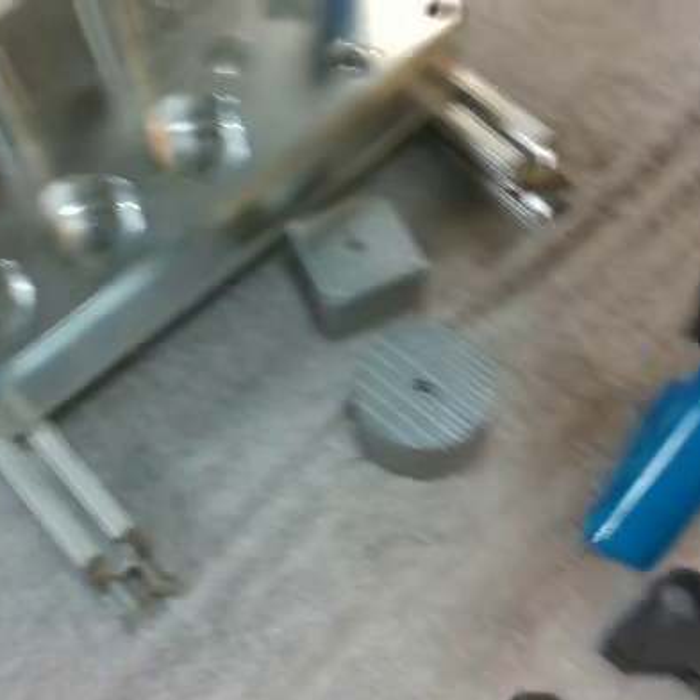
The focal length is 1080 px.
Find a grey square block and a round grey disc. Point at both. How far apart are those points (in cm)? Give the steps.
Grey square block: pixel (365, 268), depth ≈ 40.5 cm
Round grey disc: pixel (424, 393), depth ≈ 38.4 cm
Difference in the image plane ≈ 5.1 cm
Depth difference = 40.5 - 38.4 = 2.1 cm
Total distance = √(difference in the image plane² + depth difference²) = √(5.1² + 2.1²) = 5.5 cm
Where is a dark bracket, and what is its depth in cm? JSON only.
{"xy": [690, 633], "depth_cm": 35.6}
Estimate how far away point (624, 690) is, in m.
0.363
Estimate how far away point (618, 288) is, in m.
0.418
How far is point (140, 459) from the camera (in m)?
0.421
